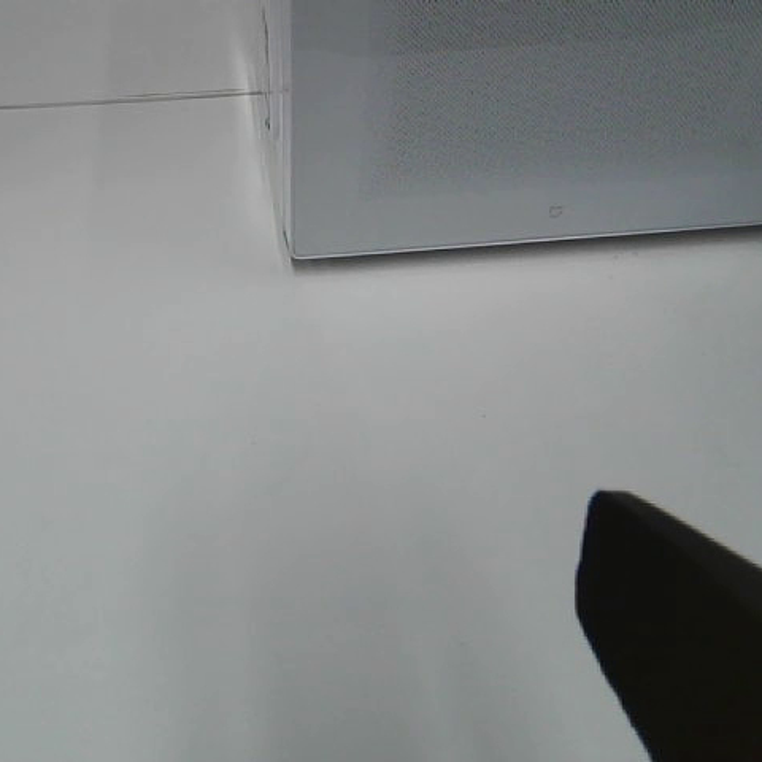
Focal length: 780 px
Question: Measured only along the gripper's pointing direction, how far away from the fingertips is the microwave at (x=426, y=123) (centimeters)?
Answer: 37.1 centimeters

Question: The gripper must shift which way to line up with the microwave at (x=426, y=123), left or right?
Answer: right

